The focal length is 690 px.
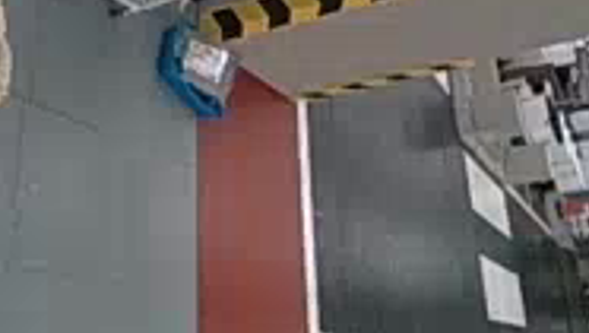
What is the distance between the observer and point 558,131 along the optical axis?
9993 millimetres

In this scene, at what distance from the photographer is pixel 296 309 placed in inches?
112.47

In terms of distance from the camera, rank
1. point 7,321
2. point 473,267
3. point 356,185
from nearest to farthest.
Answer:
point 7,321 → point 356,185 → point 473,267

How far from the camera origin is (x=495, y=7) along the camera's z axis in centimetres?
240.8

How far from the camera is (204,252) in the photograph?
2286 millimetres

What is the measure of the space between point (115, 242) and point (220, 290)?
1.803ft

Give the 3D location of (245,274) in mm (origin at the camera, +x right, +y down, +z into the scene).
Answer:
(-185, 379, 2519)

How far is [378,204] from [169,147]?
206.8 centimetres

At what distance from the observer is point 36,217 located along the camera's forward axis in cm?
161.7

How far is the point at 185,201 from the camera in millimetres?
2224

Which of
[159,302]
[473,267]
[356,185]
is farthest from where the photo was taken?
[473,267]

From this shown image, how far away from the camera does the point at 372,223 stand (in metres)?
3.917

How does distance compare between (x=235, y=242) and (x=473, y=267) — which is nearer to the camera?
(x=235, y=242)

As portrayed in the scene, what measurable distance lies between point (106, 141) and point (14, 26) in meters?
0.422

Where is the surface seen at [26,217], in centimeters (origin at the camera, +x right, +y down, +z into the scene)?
(-63.3, 12.1, 158.9)

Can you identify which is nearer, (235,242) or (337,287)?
(235,242)

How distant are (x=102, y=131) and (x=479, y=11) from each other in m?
1.366

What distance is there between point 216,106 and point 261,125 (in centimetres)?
50.9

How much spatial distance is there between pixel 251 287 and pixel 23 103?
3.919ft

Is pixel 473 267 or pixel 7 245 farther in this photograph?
pixel 473 267

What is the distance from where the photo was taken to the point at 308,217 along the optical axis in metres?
3.126

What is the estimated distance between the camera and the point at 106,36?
1.961 meters

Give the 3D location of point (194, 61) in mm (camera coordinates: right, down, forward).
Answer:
(-330, -341, 2209)
